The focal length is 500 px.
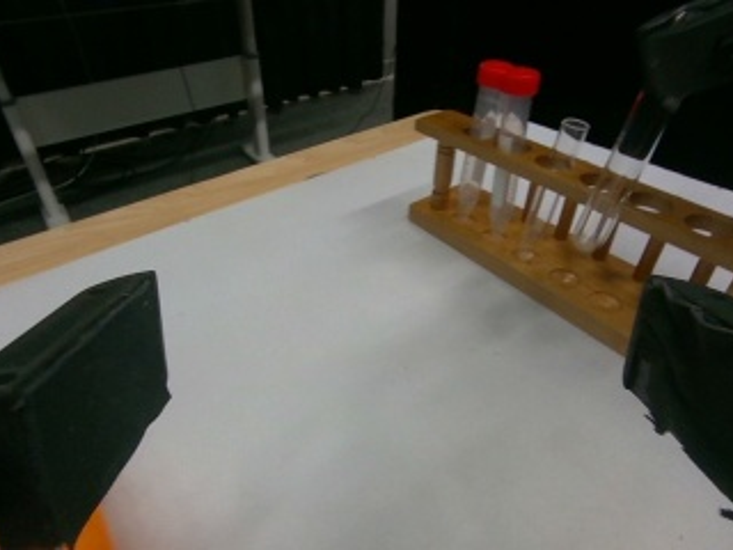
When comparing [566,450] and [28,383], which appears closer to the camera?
[28,383]

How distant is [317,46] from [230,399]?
91.71 inches

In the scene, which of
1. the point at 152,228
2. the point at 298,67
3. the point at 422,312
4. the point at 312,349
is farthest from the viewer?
the point at 298,67

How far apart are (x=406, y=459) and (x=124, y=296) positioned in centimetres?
19.3

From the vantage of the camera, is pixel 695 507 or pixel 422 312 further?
pixel 422 312

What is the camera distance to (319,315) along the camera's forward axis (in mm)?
320

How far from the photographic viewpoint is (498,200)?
1.140 feet

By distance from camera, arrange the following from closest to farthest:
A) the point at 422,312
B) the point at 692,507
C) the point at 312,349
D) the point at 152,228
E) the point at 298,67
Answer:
the point at 692,507 → the point at 312,349 → the point at 422,312 → the point at 152,228 → the point at 298,67

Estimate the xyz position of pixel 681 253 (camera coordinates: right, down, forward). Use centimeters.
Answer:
(23.3, -1.6, 37.5)

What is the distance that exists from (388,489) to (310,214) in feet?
0.818

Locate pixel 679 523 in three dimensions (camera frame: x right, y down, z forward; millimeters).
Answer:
(135, 107, 218)

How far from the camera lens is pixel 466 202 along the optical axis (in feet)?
1.234

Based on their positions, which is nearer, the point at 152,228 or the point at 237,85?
the point at 152,228

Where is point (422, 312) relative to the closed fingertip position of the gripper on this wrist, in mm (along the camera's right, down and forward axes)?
(30, 17, 210)

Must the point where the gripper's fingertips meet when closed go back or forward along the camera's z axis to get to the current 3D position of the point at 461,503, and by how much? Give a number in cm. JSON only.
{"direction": "forward", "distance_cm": 10.9}

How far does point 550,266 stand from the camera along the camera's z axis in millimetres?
339

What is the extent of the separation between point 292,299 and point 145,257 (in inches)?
4.91

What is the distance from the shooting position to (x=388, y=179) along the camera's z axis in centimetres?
47.1

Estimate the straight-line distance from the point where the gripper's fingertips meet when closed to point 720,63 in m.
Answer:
0.153

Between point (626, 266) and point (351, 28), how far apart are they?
7.736 ft

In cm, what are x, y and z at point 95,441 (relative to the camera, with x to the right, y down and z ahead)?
(-3.8, 2.3, 6.8)

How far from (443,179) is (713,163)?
0.747 metres

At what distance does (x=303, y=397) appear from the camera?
0.879 ft

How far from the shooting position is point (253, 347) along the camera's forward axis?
0.974 feet

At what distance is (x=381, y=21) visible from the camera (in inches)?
97.11

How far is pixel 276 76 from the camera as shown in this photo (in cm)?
222.9

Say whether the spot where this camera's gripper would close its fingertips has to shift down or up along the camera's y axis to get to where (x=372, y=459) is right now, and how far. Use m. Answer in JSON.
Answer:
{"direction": "down", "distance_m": 0.081}
